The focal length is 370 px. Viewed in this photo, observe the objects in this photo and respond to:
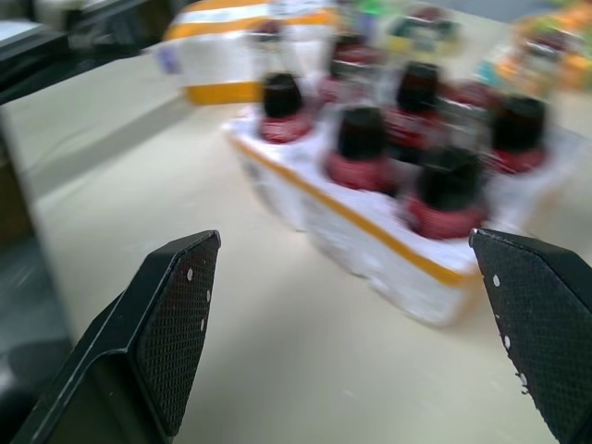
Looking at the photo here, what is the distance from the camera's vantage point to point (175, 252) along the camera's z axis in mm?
76

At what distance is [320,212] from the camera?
0.28 meters

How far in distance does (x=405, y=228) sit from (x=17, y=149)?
0.61 metres

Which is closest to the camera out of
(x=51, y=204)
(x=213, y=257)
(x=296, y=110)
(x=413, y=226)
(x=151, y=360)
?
(x=151, y=360)

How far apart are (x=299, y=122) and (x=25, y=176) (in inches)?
16.83

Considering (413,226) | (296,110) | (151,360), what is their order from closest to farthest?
1. (151,360)
2. (413,226)
3. (296,110)

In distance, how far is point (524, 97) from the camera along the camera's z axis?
0.24 m

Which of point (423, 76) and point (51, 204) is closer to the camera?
point (423, 76)

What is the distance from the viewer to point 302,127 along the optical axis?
1.038ft

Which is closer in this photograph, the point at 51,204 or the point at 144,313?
the point at 144,313

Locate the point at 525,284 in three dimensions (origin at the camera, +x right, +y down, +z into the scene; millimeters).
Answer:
(50, 14, 78)

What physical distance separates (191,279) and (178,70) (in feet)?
1.68

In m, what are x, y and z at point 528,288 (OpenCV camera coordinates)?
(0.050, 0.014, 0.077)

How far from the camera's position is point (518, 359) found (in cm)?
8.0

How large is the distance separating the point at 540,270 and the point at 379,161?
0.20 meters

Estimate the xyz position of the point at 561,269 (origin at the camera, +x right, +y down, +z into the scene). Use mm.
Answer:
(52, 9, 69)

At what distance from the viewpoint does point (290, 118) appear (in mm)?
309

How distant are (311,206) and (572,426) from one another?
0.765ft

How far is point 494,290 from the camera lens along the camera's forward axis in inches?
3.62

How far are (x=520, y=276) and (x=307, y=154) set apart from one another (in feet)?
0.78

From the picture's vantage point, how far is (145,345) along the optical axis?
2.32 inches

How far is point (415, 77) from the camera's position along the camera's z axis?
276 mm
